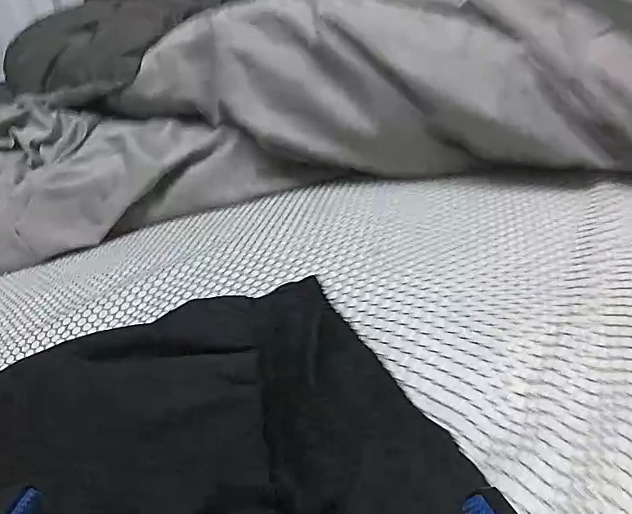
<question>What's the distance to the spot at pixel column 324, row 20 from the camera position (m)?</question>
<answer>about 0.439 metres</answer>
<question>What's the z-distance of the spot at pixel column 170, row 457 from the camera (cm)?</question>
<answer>about 22.3 centimetres</answer>
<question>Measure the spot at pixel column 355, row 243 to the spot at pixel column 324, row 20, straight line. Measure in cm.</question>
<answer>about 21.5 centimetres</answer>
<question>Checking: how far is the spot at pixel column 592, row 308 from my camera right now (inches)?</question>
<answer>about 11.2 inches</answer>
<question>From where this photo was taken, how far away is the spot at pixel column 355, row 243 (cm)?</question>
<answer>about 40.8 centimetres</answer>
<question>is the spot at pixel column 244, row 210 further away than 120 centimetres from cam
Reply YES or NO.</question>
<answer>NO</answer>
